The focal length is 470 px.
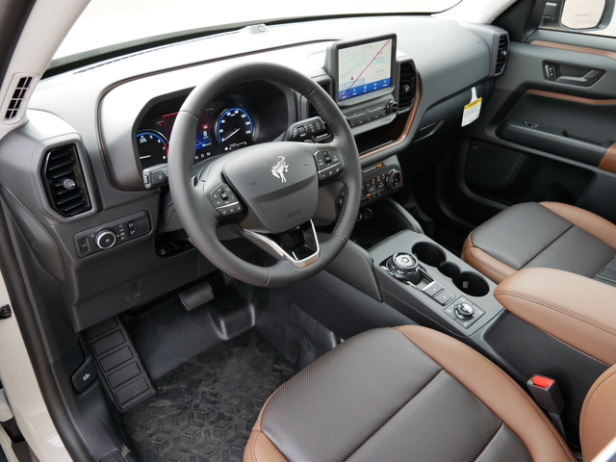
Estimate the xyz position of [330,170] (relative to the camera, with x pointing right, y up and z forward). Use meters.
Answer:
(0.06, 0.15, 1.18)

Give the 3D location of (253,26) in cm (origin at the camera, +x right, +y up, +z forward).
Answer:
(-20, 75, 173)

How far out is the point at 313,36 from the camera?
67.7 inches

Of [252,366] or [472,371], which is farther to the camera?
[252,366]

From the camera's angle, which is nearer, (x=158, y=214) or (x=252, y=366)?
(x=158, y=214)

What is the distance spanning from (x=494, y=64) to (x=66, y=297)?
1979mm

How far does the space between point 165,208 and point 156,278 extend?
35cm

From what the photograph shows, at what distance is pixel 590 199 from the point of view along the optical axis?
203 cm

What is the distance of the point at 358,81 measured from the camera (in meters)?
1.56

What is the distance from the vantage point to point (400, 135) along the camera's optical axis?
184cm

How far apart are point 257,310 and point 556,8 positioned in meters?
1.93

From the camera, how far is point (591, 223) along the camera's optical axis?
1.75 m

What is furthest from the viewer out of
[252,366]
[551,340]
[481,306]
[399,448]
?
[252,366]

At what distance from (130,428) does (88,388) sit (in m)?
0.22

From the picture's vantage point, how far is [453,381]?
1113 millimetres

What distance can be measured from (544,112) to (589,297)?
1.43 meters

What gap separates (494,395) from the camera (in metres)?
1.08

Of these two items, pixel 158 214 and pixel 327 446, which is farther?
pixel 158 214

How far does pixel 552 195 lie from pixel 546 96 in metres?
0.46

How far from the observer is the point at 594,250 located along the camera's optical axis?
1655 millimetres

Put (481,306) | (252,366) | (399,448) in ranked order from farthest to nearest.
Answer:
(252,366) → (481,306) → (399,448)

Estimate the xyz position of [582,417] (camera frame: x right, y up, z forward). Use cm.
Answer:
(51, -34, 88)

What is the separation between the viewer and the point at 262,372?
1807mm
